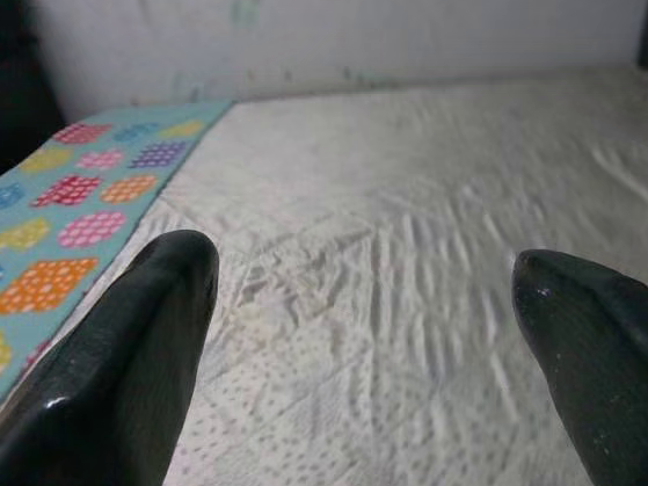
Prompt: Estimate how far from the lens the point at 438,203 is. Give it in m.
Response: ~0.826 metres

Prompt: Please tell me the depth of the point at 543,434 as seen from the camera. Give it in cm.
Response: ~45.2 centimetres

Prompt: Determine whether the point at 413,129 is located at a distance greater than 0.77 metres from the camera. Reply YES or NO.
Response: YES

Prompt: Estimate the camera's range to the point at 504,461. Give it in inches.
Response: ~17.2 inches

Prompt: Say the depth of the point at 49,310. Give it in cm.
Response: ~72.2 centimetres

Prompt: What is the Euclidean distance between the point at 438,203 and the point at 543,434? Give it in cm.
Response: ~45.3 centimetres

